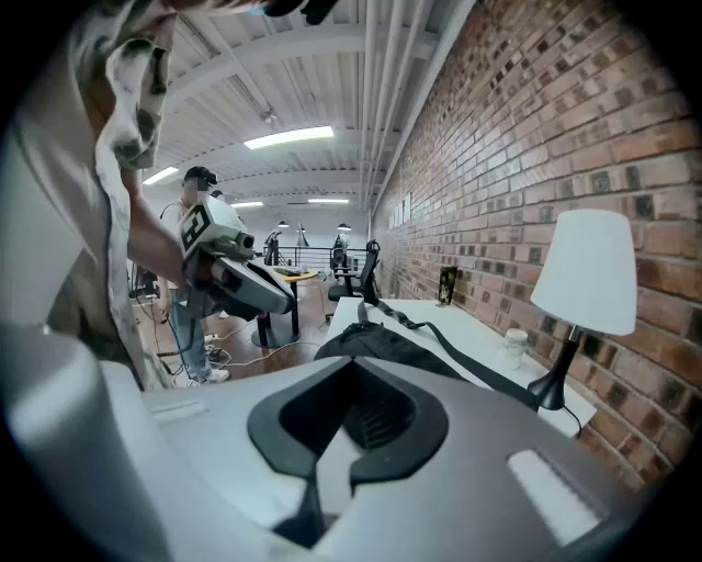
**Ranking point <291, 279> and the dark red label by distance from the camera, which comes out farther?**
I can't tell, because I don't see any dark red label.

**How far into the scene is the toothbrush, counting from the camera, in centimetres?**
I can't see the toothbrush here.

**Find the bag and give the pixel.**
<384, 343>

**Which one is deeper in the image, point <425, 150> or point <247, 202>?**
Point <247, 202> is more distant.

